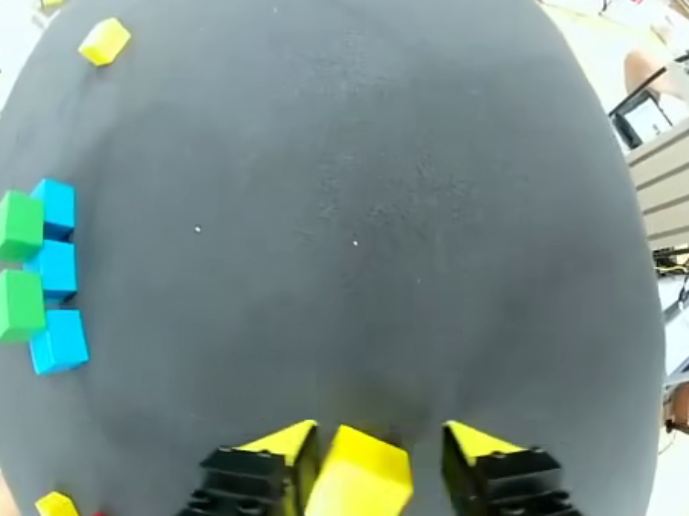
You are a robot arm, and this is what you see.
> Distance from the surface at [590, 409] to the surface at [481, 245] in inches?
About 3.6 in.
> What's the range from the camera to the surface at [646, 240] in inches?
About 4.3 in.
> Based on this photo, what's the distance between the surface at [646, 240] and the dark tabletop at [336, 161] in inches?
About 6.2 in.
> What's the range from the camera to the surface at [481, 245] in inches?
About 4.7 in.
